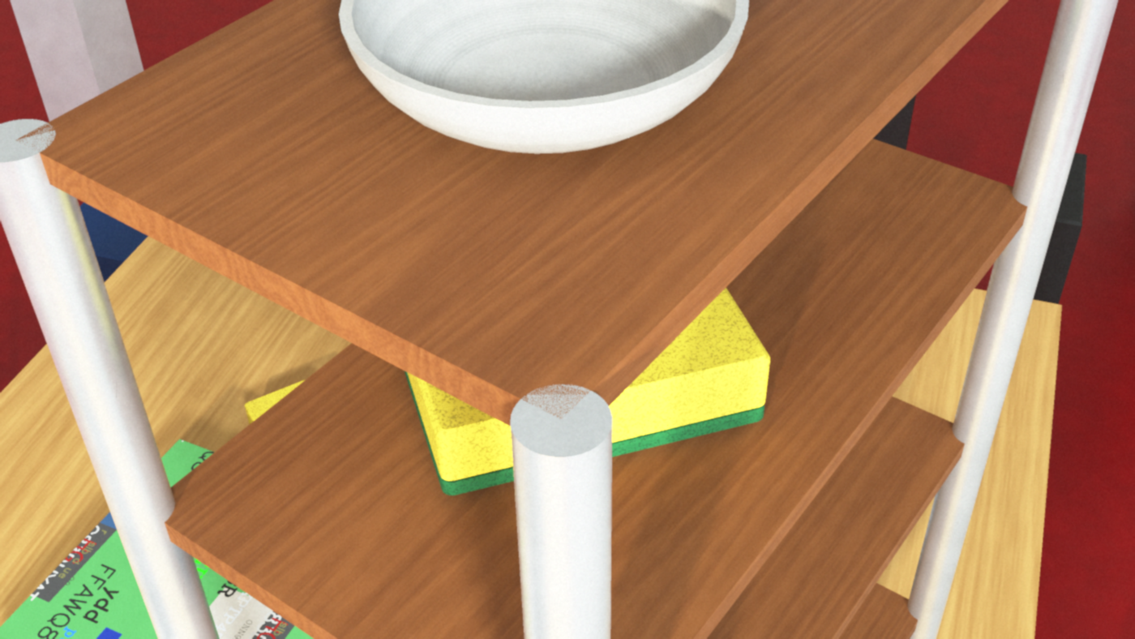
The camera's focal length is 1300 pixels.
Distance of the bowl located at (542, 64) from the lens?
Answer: 13.4 in.
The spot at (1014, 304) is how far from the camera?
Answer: 22.1 in.
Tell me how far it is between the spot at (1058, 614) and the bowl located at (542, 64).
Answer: 75.7 in.
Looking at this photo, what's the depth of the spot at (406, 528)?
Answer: 16.1 in.
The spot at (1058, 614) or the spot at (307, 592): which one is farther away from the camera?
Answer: The spot at (1058, 614).
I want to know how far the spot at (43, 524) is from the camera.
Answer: 38.1 in.
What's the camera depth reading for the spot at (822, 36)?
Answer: 14.1 in.
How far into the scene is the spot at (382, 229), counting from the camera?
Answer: 11.6 in.
